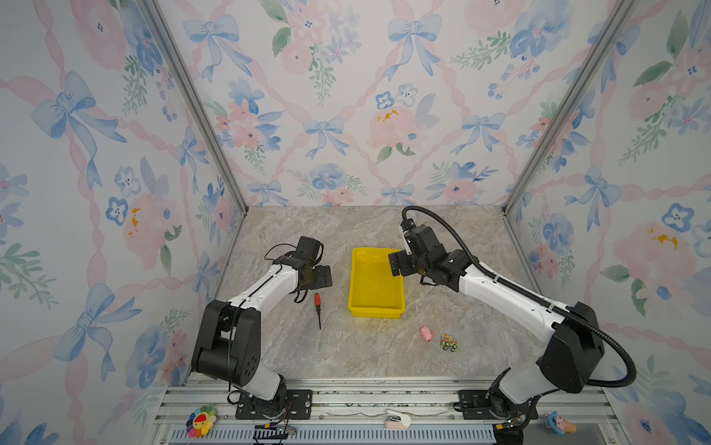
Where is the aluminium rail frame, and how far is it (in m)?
(344, 411), 0.754 m
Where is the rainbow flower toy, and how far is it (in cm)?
(202, 419), 72.3 cm
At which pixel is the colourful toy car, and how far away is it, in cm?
(447, 342), 84.0 cm
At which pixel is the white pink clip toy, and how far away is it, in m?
(395, 420), 0.715 m
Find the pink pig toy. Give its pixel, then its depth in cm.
(425, 332), 86.0 cm
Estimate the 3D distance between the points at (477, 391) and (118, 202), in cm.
100.2
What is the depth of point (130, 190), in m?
0.633
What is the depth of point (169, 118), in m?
0.790
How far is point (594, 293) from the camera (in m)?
0.811
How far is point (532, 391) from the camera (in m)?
0.568
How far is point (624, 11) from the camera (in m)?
0.690
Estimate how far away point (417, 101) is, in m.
0.910
